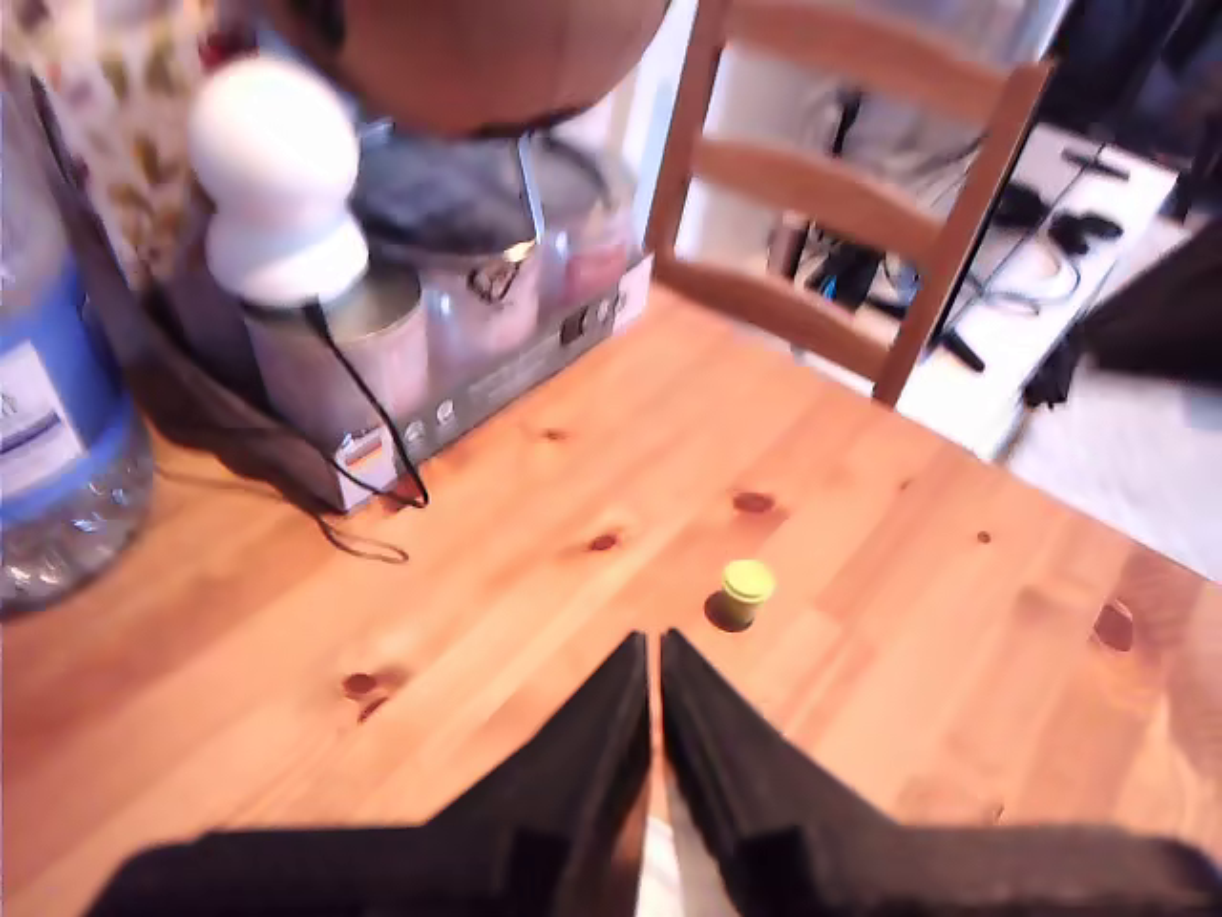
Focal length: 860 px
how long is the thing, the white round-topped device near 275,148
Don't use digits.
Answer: Twelve centimetres
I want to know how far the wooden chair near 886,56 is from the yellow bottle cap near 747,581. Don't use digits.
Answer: Fifty-seven centimetres
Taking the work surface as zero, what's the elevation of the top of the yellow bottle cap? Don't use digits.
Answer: Three centimetres
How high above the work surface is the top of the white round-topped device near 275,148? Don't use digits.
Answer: Twenty-four centimetres
